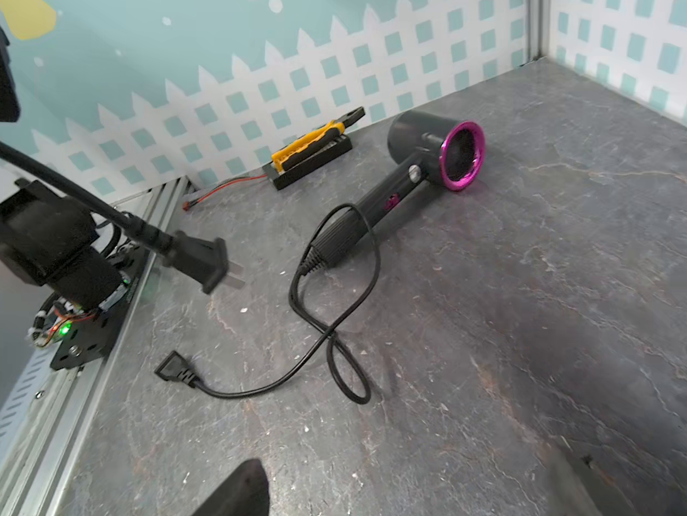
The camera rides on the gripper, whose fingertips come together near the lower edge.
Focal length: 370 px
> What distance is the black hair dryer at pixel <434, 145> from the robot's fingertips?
Around 38 centimetres.
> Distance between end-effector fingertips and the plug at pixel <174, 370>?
Around 35 centimetres.
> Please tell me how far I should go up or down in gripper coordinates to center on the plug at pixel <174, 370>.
15 centimetres down.
